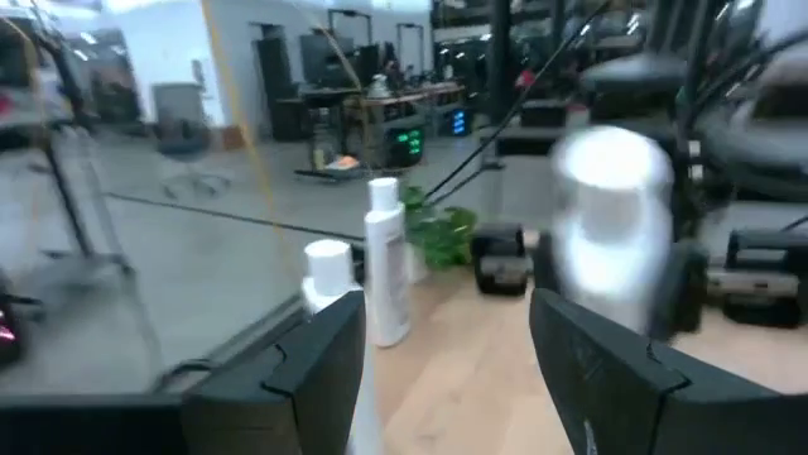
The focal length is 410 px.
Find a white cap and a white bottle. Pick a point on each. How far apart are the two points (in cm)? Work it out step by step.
White cap: at (330, 260), depth ≈ 25.7 cm
White bottle: at (385, 248), depth ≈ 41.4 cm
Offset in the image plane ≈ 2.7 cm
Depth offset = 41.4 − 25.7 = 15.7 cm
Total distance = √(offset in the image plane² + depth offset²) = √(2.7² + 15.7²) = 15.9 cm
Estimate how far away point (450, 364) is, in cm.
42.2
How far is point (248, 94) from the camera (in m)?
5.260
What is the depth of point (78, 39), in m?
4.415
